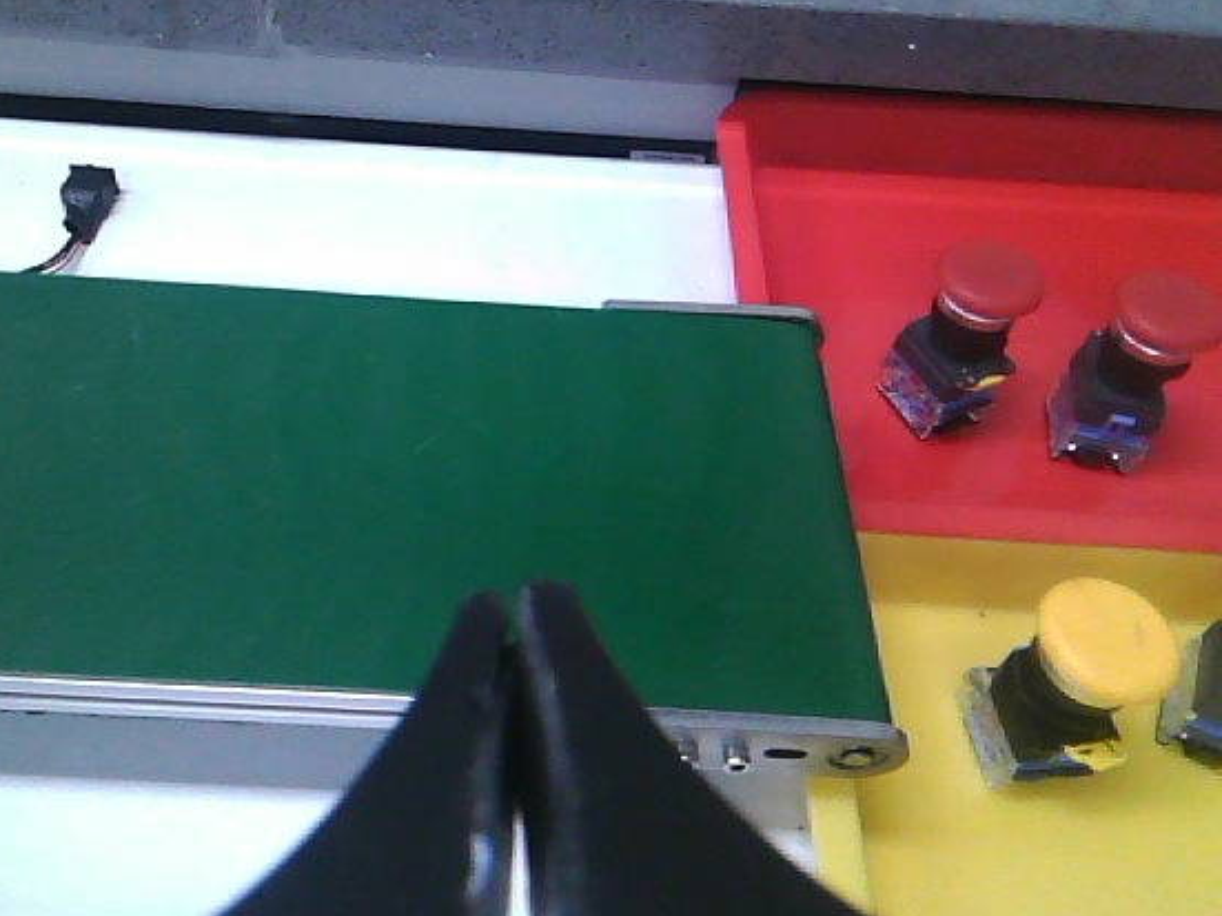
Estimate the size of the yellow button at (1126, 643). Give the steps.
True size ≈ 3.6 cm
Endpoints: (1039, 643), (1174, 643)
Apparent size = 1174 − 1039 = 135 px
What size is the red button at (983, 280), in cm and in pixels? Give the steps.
True size ≈ 3.6 cm
Endpoints: (939, 280), (1043, 280)
Apparent size = 1043 − 939 = 104 px
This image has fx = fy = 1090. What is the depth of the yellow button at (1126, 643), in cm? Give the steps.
Depth = focal length × true size ÷ apparent size = 1090 × 3.6 ÷ 135 = 29.1 cm
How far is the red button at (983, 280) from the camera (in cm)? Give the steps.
Depth = focal length × true size ÷ apparent size = 1090 × 3.6 ÷ 104 = 37.7 cm
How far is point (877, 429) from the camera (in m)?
0.444
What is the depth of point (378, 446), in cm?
34.7
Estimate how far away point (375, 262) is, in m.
0.501
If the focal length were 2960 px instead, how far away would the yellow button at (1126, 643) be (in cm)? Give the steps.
Depth = focal length × true size ÷ apparent size = 2960 × 3.6 ÷ 135 = 78.9 cm
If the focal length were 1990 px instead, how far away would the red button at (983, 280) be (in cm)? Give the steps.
Depth = focal length × true size ÷ apparent size = 1990 × 3.6 ÷ 104 = 68.9 cm
